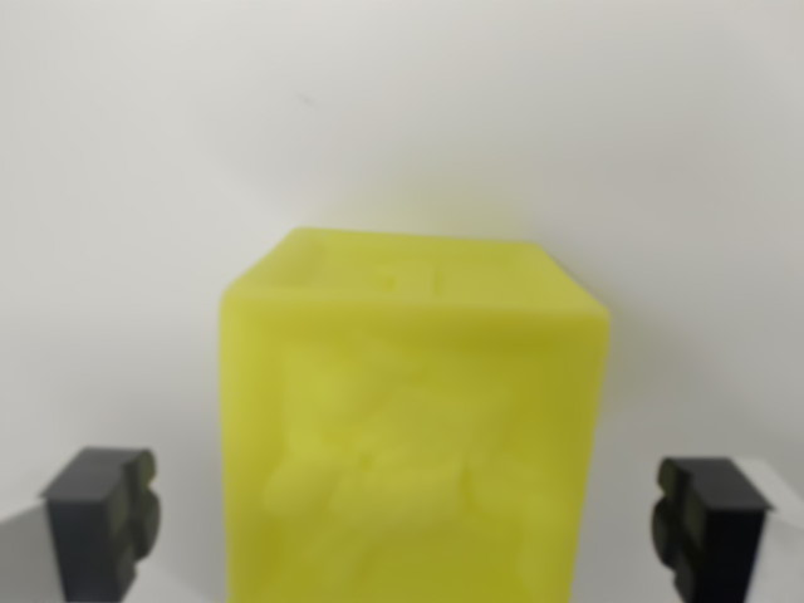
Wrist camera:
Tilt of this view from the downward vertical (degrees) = 16
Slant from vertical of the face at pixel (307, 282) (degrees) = 0
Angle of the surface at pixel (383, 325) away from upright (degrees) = 87
